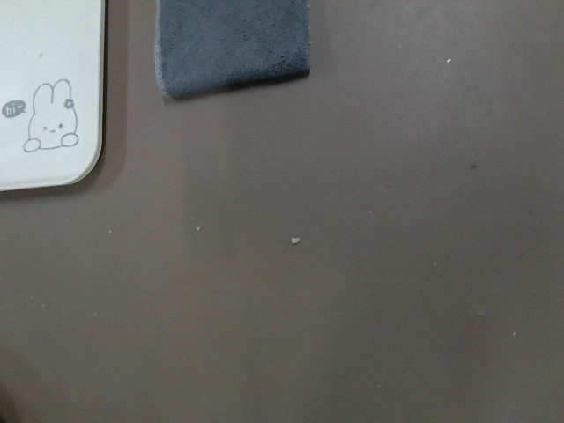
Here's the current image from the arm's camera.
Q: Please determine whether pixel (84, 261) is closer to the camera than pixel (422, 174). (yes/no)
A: no
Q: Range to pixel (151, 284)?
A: 0.322 m
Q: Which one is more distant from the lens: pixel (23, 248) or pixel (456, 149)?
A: pixel (23, 248)
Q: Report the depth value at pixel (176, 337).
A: 0.312 m
